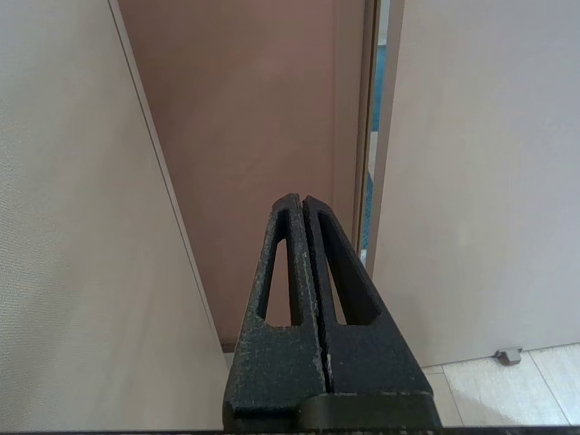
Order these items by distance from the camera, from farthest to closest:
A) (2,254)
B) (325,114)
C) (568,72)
(325,114)
(568,72)
(2,254)

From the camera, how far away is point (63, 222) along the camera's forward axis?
0.298m

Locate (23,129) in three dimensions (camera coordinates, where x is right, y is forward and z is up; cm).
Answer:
(-18.4, 25.9, 6.1)

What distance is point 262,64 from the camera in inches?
21.45

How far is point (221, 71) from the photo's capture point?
0.545 m

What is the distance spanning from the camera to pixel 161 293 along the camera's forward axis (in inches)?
20.06

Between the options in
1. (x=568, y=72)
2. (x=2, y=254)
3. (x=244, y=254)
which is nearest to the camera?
(x=2, y=254)

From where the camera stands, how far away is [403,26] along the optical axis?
42.8 cm

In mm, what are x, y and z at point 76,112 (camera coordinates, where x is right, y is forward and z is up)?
(-188, 332, 92)

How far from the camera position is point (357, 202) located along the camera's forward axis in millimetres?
627

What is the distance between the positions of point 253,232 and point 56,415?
1.650 ft

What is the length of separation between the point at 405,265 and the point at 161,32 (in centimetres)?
51.5

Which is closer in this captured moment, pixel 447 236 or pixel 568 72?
pixel 568 72

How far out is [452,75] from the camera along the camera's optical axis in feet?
1.537

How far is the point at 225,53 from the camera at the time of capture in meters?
0.531

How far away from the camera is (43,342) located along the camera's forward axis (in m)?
0.258

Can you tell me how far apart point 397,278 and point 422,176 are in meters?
0.213

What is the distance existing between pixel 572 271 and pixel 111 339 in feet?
2.552

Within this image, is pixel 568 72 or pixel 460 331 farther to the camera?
pixel 460 331

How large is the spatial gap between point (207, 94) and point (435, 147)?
1.064 ft

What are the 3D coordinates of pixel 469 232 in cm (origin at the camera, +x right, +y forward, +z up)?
(28.5, 64.0, -2.5)

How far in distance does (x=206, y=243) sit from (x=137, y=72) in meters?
0.353
